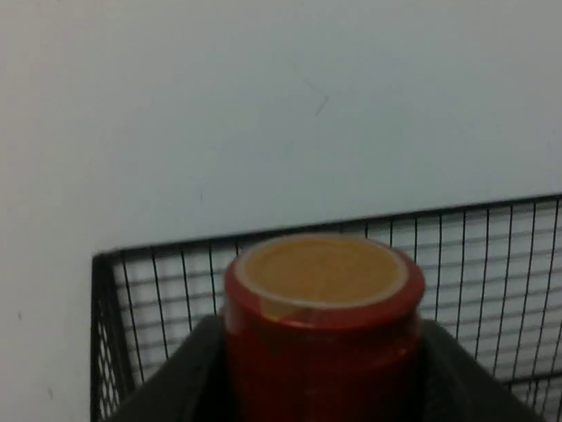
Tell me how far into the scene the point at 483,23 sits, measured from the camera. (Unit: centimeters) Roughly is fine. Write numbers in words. Forty-one centimetres.
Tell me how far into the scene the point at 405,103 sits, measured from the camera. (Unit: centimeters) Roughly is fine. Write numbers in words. Forty-three centimetres.
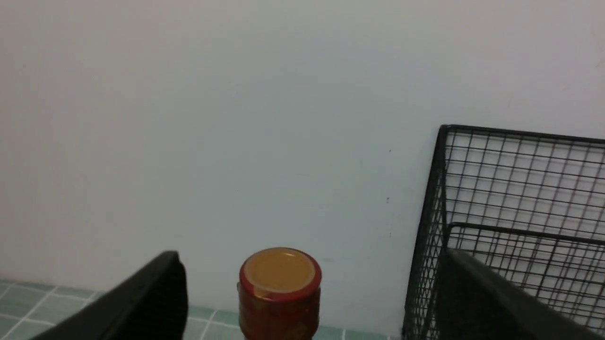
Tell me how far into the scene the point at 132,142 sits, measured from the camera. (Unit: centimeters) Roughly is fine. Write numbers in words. Forty-two centimetres.
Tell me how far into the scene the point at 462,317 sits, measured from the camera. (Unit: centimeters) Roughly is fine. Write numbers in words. Ten centimetres.
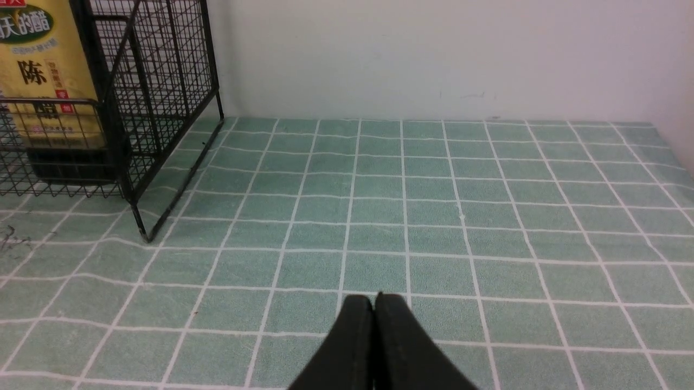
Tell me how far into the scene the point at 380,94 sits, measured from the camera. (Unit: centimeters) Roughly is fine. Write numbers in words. Fifty-five centimetres.
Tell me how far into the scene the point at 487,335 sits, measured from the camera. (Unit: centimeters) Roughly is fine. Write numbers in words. Thirty-one centimetres.
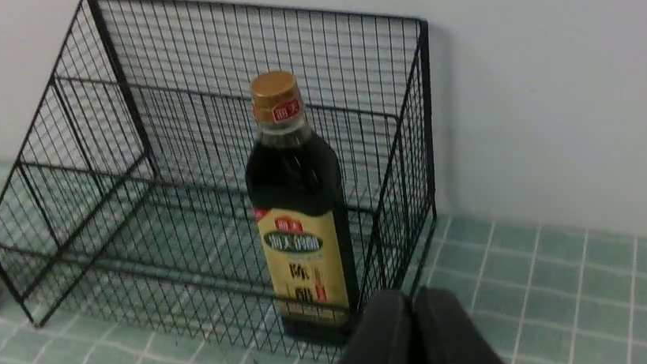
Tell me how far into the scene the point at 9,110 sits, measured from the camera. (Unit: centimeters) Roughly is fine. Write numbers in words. Ninety-three centimetres.
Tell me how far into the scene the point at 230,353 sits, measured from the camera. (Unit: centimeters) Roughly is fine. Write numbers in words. Sixty-nine centimetres.
